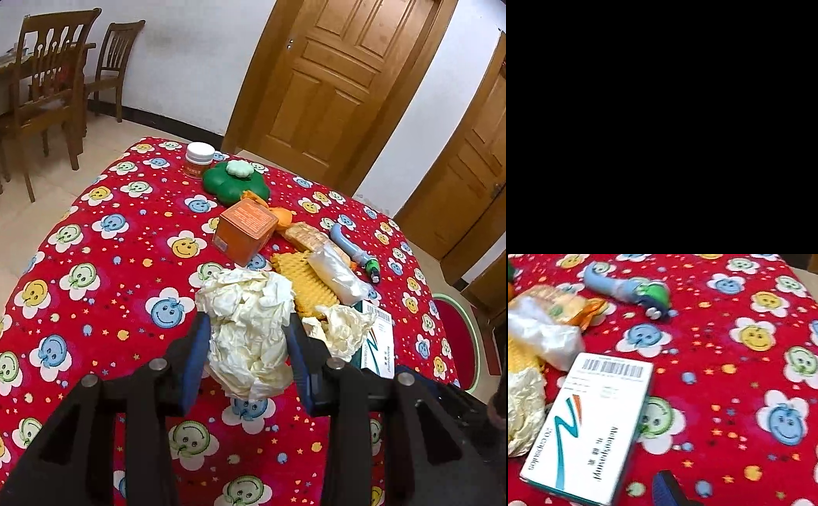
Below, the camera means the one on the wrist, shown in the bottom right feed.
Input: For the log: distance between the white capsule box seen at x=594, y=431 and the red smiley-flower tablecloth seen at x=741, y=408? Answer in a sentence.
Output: The 3D distance between the white capsule box seen at x=594, y=431 and the red smiley-flower tablecloth seen at x=741, y=408 comes to 9.2 cm.
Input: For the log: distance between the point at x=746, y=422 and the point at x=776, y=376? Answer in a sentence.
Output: The 3D distance between the point at x=746, y=422 and the point at x=776, y=376 comes to 4.6 cm.
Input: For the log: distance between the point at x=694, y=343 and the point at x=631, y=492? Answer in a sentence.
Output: The 3D distance between the point at x=694, y=343 and the point at x=631, y=492 comes to 11.7 cm.
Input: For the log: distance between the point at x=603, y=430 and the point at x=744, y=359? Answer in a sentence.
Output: The 3D distance between the point at x=603, y=430 and the point at x=744, y=359 comes to 11.4 cm.
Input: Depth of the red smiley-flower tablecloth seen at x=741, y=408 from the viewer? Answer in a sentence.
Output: The red smiley-flower tablecloth seen at x=741, y=408 lies at roughly 17.1 cm from the camera.
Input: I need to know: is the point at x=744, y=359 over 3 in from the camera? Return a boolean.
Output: true
